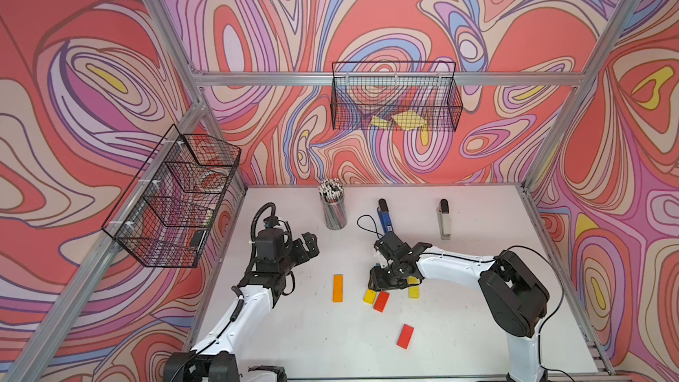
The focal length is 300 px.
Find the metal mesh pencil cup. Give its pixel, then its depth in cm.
(332, 191), 95.6 cm
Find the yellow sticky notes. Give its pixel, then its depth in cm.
(410, 120), 92.9 cm
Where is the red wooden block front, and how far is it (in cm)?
(403, 341), 83.8 cm
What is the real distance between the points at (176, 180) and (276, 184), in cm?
48.3
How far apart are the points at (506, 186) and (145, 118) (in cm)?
125.1
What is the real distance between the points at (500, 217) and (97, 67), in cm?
120.6
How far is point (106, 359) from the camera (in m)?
0.627
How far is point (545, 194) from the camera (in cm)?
115.9
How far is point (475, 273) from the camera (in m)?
0.547
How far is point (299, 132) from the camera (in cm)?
108.5
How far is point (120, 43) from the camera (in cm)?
66.7
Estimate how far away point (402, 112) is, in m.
0.914
